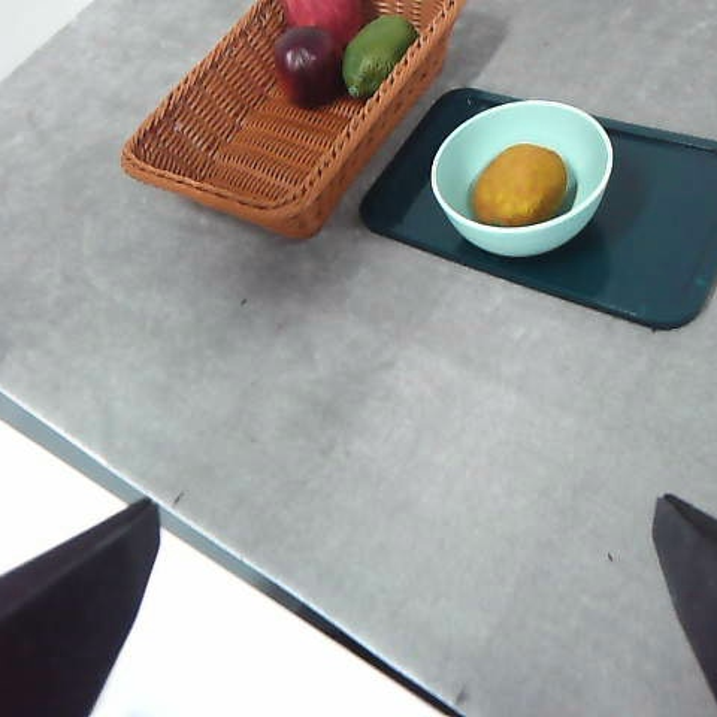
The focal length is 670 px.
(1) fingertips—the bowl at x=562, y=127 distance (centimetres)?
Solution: 41.5 cm, roughly.
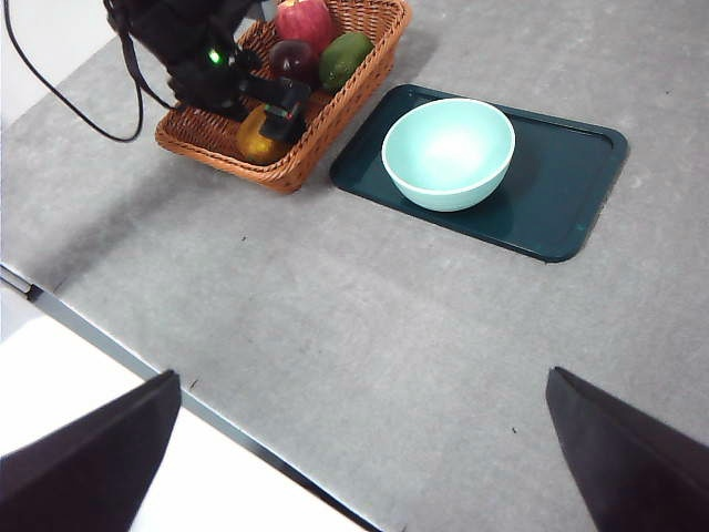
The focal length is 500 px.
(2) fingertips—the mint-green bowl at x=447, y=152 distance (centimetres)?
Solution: 41.9 cm, roughly.
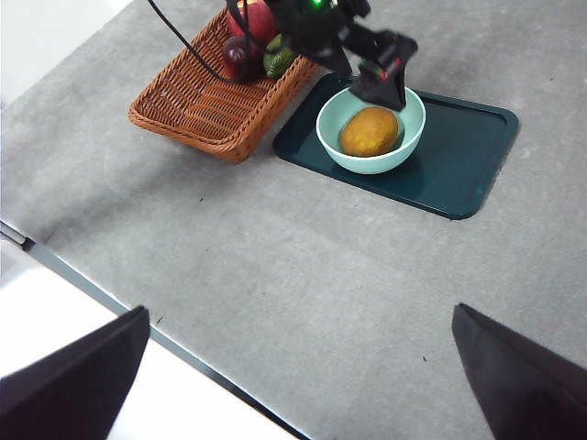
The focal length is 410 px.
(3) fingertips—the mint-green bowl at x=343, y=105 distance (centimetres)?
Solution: 40.9 cm, roughly.
